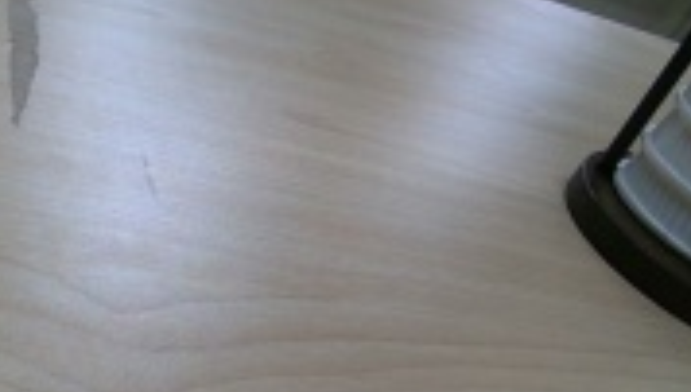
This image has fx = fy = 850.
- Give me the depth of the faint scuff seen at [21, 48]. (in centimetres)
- 24.9 centimeters
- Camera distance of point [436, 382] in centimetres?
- 20.7 centimeters
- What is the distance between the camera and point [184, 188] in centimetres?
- 22.6 centimeters
